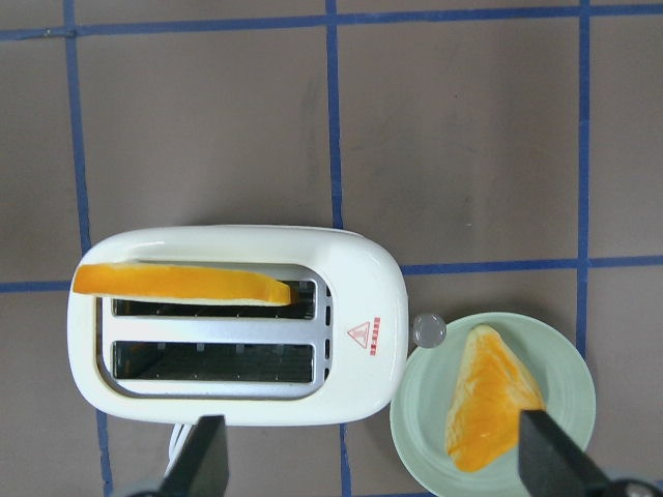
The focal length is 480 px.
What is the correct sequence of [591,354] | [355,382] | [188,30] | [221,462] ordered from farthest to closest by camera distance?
1. [591,354]
2. [188,30]
3. [355,382]
4. [221,462]

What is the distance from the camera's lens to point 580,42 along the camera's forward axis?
454 millimetres

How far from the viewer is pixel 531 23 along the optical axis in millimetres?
451

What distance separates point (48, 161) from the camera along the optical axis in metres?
0.46

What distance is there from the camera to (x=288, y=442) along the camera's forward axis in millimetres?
491

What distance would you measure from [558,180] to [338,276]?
280 mm

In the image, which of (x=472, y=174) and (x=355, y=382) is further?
(x=472, y=174)

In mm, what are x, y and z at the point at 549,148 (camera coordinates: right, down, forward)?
(208, -96, 464)

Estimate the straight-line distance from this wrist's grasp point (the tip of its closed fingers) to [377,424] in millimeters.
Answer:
353

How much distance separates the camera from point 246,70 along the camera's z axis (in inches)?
17.85

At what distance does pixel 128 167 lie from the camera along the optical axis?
1.513ft

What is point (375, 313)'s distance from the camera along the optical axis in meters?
0.31

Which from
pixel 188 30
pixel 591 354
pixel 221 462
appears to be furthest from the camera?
pixel 591 354

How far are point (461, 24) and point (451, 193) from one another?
0.16 metres

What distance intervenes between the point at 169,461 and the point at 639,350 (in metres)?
0.49

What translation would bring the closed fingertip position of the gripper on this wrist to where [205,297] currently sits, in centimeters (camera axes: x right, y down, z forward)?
(-7.3, -3.4, 7.0)

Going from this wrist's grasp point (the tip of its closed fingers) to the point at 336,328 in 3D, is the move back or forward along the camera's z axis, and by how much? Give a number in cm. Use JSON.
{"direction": "forward", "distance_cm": 15.0}

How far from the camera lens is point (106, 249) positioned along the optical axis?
12.05 inches

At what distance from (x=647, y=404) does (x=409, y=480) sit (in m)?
0.26

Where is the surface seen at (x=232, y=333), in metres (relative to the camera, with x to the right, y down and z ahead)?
(-0.066, 0.056, 0.314)

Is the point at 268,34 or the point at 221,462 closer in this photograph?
the point at 221,462

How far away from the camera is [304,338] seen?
315mm

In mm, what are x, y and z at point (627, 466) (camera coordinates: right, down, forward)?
(306, 227, 498)

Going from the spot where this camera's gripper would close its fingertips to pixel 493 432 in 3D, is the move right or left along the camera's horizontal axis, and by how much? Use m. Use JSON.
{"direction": "right", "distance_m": 0.135}

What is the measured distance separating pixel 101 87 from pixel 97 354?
270 mm

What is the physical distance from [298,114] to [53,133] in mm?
234

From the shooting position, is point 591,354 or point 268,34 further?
point 591,354
